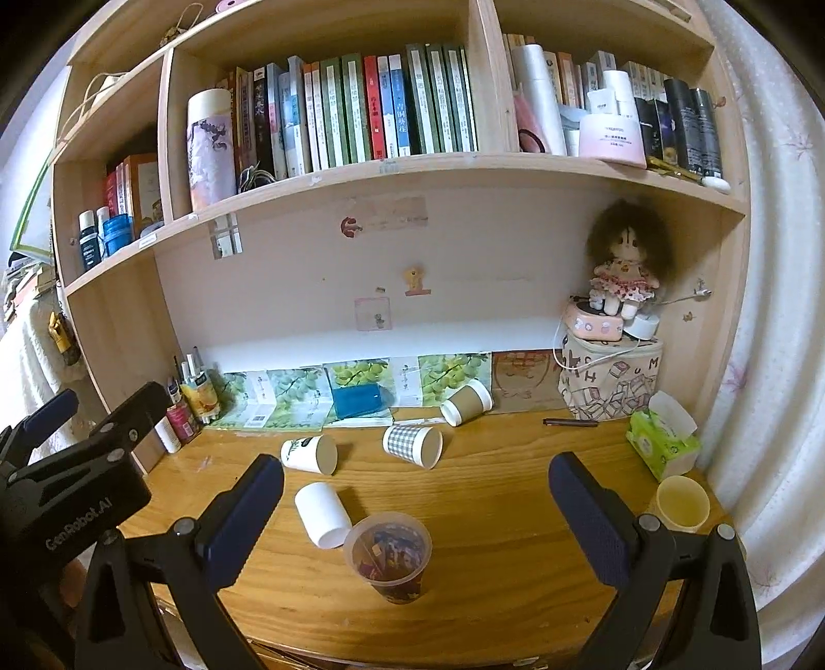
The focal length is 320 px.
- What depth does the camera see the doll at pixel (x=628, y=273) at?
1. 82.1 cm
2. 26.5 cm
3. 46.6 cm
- 3
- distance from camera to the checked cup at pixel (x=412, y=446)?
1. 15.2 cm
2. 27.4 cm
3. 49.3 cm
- 3
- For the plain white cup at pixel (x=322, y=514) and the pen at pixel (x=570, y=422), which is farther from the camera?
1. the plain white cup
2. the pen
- 2
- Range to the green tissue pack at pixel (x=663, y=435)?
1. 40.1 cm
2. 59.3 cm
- 1
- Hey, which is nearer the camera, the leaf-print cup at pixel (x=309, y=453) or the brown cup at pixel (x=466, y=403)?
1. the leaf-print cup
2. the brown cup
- 1
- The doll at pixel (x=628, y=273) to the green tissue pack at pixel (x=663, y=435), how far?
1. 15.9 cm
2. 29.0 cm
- 2
